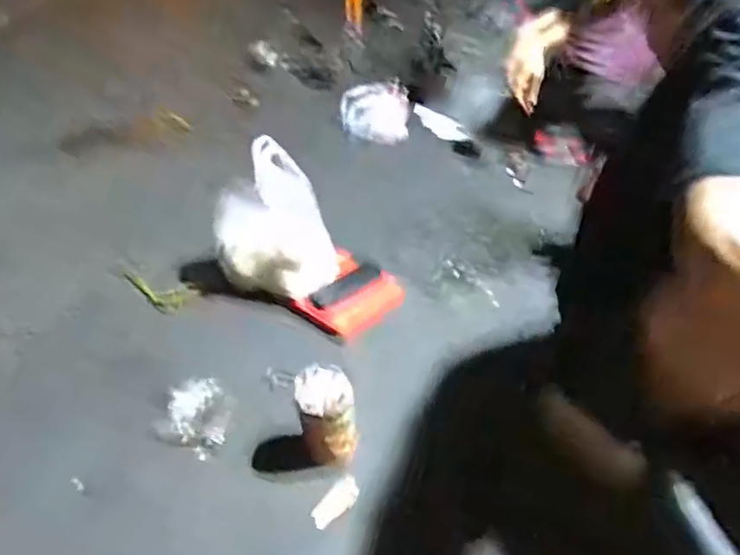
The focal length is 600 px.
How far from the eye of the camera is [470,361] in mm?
1035

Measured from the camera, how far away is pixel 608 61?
183.6 centimetres

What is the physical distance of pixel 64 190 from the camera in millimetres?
1644

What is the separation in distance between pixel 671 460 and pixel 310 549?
20.93 inches

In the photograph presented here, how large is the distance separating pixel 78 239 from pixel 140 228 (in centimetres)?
16.7

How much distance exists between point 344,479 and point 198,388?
321 millimetres

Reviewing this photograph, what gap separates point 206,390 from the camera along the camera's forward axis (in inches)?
40.81

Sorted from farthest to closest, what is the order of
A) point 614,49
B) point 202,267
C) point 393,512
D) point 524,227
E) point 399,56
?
point 399,56, point 614,49, point 524,227, point 202,267, point 393,512

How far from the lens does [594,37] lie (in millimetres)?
1878

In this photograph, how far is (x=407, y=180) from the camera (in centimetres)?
155.0

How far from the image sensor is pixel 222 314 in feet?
3.863

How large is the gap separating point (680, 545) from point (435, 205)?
0.901 meters

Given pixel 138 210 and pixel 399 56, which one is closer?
pixel 138 210

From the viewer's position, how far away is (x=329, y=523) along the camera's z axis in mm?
852

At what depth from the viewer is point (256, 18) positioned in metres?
2.278

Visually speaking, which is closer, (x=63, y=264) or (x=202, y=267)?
(x=202, y=267)

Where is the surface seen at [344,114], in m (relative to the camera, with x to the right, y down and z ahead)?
(-0.070, -0.462, 1.706)

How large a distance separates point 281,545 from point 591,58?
168.6 centimetres

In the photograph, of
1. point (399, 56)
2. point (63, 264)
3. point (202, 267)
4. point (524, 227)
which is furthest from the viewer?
point (399, 56)

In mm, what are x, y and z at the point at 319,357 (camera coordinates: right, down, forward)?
(-91, 146, 1093)

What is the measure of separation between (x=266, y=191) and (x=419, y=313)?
1.209ft

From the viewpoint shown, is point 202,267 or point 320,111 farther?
point 320,111

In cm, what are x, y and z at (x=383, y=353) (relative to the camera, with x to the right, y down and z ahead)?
(2.5, 14.1, 111.0)
